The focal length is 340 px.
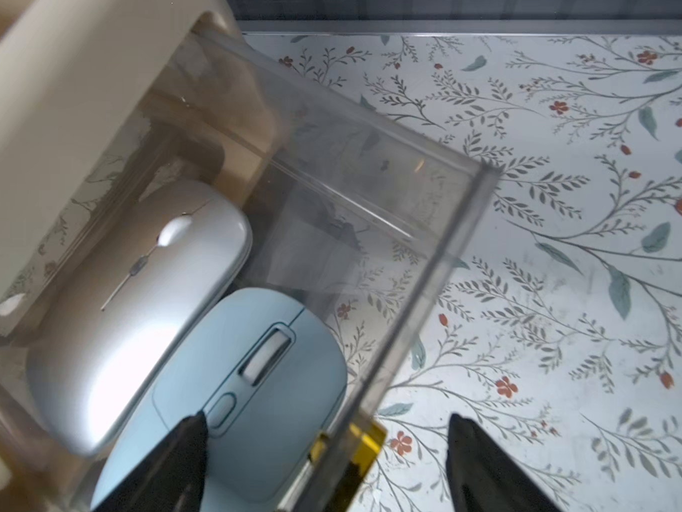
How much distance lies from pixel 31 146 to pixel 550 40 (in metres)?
0.437

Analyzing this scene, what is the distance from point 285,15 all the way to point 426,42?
211mm

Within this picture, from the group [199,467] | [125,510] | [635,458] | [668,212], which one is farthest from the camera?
[668,212]

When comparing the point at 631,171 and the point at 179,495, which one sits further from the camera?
the point at 631,171

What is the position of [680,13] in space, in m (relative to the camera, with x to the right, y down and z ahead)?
(0.355, -0.237, 0.355)

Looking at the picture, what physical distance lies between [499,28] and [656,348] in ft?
1.046

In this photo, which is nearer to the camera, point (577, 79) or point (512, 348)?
point (512, 348)

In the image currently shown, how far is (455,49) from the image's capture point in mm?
365

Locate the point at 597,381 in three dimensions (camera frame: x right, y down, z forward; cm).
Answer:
(19.0, 8.6, 25.9)

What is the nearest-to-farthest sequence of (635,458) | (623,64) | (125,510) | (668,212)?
1. (125,510)
2. (635,458)
3. (668,212)
4. (623,64)

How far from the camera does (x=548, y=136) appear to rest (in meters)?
0.320

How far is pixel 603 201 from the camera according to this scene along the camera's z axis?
294mm

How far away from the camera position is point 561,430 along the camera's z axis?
0.254 m

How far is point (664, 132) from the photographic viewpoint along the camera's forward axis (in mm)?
302

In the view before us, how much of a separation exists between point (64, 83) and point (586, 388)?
338mm

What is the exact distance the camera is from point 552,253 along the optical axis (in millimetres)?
290

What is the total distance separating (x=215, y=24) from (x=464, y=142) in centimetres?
27.0

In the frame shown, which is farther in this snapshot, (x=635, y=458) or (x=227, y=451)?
(x=635, y=458)

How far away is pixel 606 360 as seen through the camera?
262 mm

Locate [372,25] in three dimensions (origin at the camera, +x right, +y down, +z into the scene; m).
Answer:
(0.036, -0.257, 0.395)

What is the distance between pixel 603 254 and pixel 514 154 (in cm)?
10.9

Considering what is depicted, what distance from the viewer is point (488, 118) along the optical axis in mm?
336

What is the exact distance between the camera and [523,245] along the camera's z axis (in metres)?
0.295
